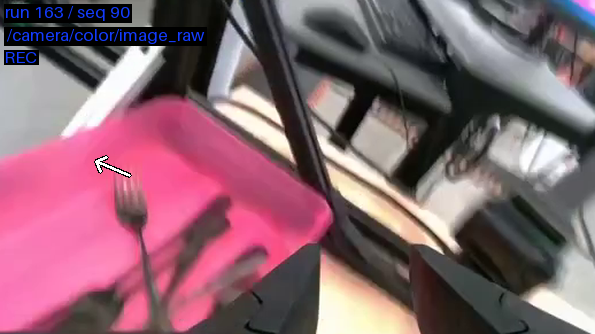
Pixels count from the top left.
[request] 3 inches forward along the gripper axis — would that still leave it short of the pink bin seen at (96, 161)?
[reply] yes
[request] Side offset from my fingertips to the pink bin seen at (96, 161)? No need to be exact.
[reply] 8 inches to the left
